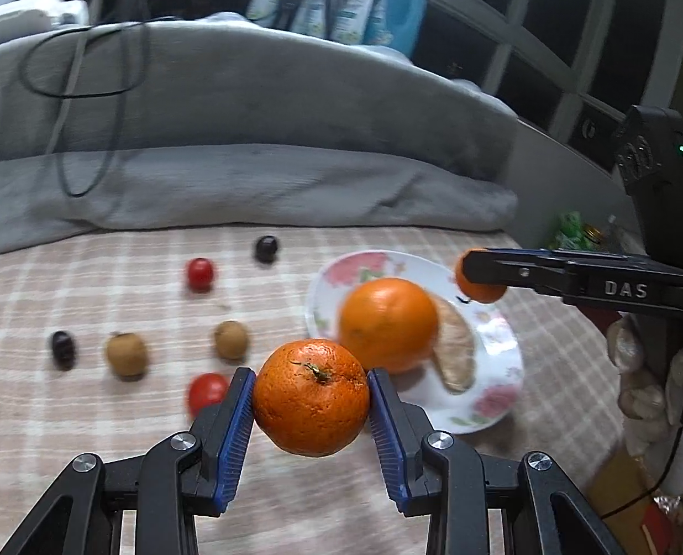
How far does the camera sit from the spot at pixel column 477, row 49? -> About 116.0 cm.
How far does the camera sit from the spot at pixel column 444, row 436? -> About 7.8 cm.
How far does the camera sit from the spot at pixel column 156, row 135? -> About 28.5 cm.
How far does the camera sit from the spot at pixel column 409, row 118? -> About 39.3 cm.
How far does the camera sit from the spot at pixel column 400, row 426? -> About 8.5 cm.
